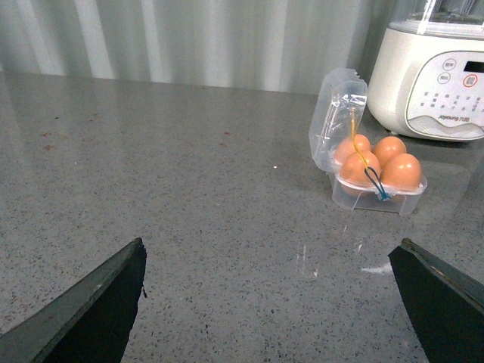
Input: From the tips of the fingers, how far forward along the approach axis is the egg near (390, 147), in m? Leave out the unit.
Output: 0.256
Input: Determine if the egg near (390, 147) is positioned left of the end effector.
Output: No.
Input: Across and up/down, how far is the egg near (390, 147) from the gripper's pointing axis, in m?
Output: 0.169 right; 0.069 down
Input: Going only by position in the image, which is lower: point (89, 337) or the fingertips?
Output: Point (89, 337).
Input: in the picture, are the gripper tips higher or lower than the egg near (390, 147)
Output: Lower.
